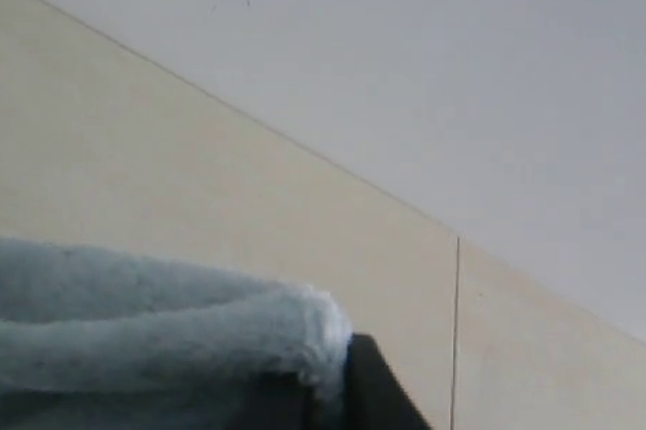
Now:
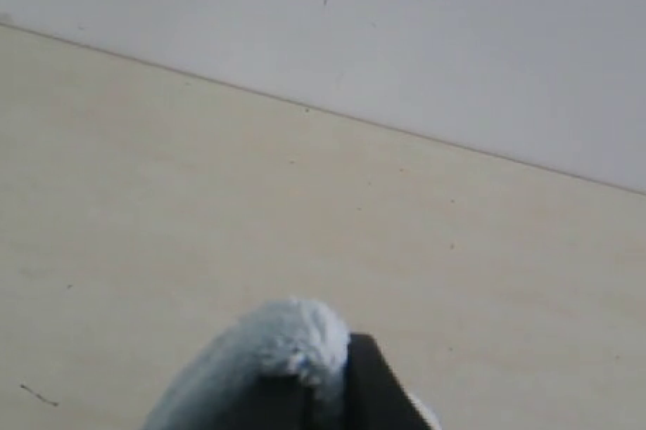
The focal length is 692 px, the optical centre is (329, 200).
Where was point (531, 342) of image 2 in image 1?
[298, 258]
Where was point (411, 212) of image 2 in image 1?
[238, 163]
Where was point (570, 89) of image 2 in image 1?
[353, 105]
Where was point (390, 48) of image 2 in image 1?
[248, 49]
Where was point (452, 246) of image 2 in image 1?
[260, 191]
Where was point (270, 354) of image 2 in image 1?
moved
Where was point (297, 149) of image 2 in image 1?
[168, 103]
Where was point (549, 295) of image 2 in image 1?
[316, 236]
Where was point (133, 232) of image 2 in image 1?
[43, 118]
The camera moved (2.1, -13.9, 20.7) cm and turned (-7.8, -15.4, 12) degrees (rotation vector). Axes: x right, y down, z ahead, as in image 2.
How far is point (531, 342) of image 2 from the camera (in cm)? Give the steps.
In image 1: (298, 258)
Lens distortion: small
Without the rotation = (298, 258) rotated by (7.8, 15.4, -12) degrees = (489, 149)
Disparity in y = 149 - 342 = -193 px
Pixels from centre = 149 - 200 = -51 px
Depth = (focal length * move down - pixels from centre * move ahead) / disparity = (692 * (-13.9) - (-51) * 20.7) / (-193) = (-9618.8 - (-1055.7)) / (-193) = -8563.1 / (-193) = 44.4 cm
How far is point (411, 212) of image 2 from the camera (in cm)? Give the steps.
In image 1: (238, 163)
Lens distortion: small
Without the rotation = (238, 163) rotated by (7.8, 15.4, -12) degrees = (408, 68)
Disparity in y = 68 - 212 = -144 px
Pixels from centre = 68 - 200 = -132 px
Depth = (focal length * move down - pixels from centre * move ahead) / disparity = (692 * (-13.9) - (-132) * 20.7) / (-144) = (-9618.8 - (-2732.4)) / (-144) = -6886.4 / (-144) = 47.8 cm
